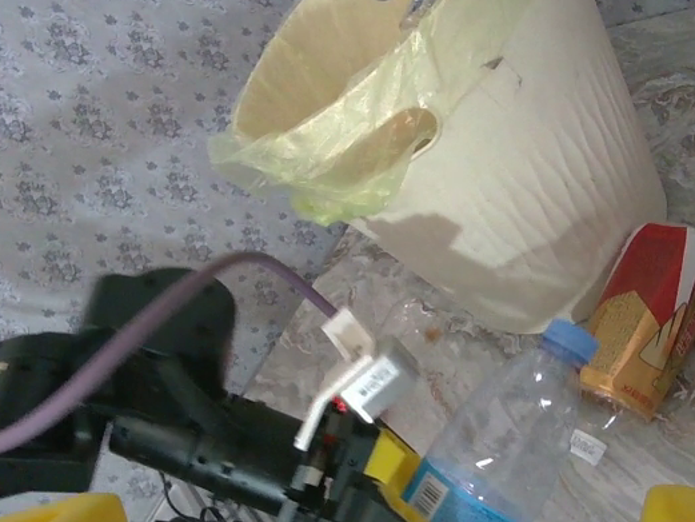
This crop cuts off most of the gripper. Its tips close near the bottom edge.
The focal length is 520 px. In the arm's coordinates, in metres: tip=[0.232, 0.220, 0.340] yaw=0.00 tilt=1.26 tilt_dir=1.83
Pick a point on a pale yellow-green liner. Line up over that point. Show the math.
Pale yellow-green liner: pixel (351, 143)
Spot straight below the gripper: below the image
Gap right in the image ~ -0.049 m
Gap up in the image ~ 0.231 m
Image right, in the arm's axes = (cos(yaw), sin(yaw)) = (cos(0.00), sin(0.00)) = (1.000, 0.000)
Image up, in the arm's axes = (-sin(yaw), cos(yaw)) = (0.000, 1.000)
Move = gap right * image right + gap up * image up = -0.049 * (1.000, 0.000) + 0.231 * (0.000, 1.000) = (-0.049, 0.231) m
New position = tip + move = (0.232, 0.220) + (-0.049, 0.231) = (0.183, 0.451) m
Distance to move = sqrt((-0.049)**2 + 0.231**2) = 0.236 m
Lined up to begin with (within 0.02 m)? 0.236 >= 0.02, so no
